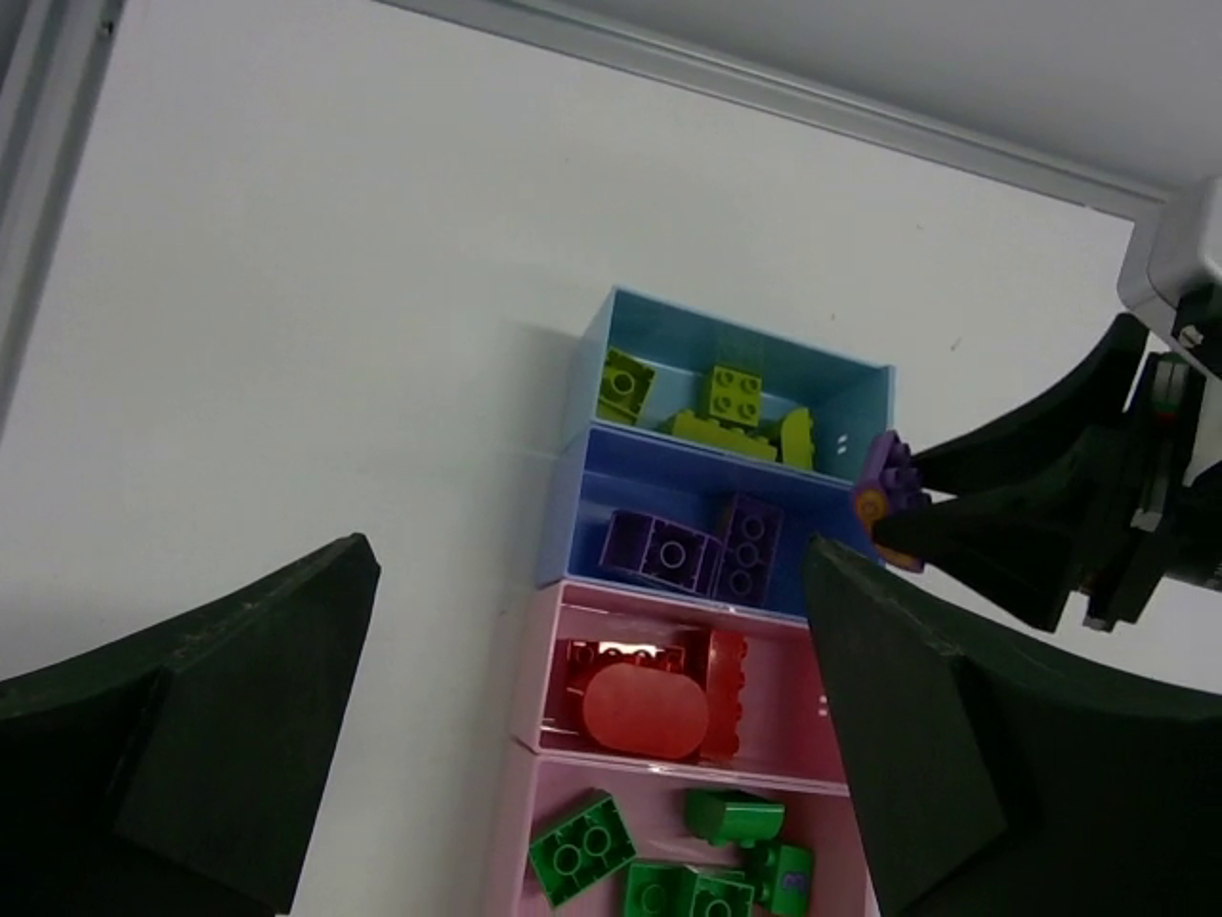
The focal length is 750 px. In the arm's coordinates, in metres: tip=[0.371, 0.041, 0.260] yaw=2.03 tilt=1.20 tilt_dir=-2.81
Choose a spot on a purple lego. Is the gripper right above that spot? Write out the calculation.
Purple lego: at (659, 553)
Going straight down, the gripper lands at: (455, 640)
Gap right in the picture ≈ 0.095 m
Gap up in the picture ≈ 0.041 m
Picture right, in the arm's axes = (cos(yaw), sin(yaw)) = (cos(2.03), sin(2.03)) = (-0.443, 0.896)
Picture up, in the arm's axes = (-sin(yaw), cos(yaw)) = (-0.896, -0.443)
Move = gap right · picture right + gap up · picture up = 0.095 · (-0.443, 0.896) + 0.041 · (-0.896, -0.443) = (-0.079, 0.067) m
Goal = tip + move = (0.371, 0.041) + (-0.079, 0.067) = (0.292, 0.108) m
Length of the move = √((-0.079)² + 0.067²) = 0.104 m
Lined up (within 0.02 m)? 0.104 ≥ 0.02, so no
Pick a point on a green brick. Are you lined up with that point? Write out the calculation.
Green brick: at (583, 849)
Going straight down, the gripper lands at: (455, 640)
Gap right in the picture ≈ 0.063 m
Gap up in the picture ≈ -0.097 m
Picture right, in the arm's axes = (cos(yaw), sin(yaw)) = (cos(2.03), sin(2.03)) = (-0.443, 0.896)
Picture up, in the arm's axes = (-sin(yaw), cos(yaw)) = (-0.896, -0.443)
Move = gap right · picture right + gap up · picture up = 0.063 · (-0.443, 0.896) + (-0.097) · (-0.896, -0.443) = (0.059, 0.099) m
Goal = tip + move = (0.371, 0.041) + (0.059, 0.099) = (0.430, 0.140) m
Length of the move = √(0.059² + 0.099²) = 0.115 m
Lined up (within 0.02 m)? 0.115 ≥ 0.02, so no
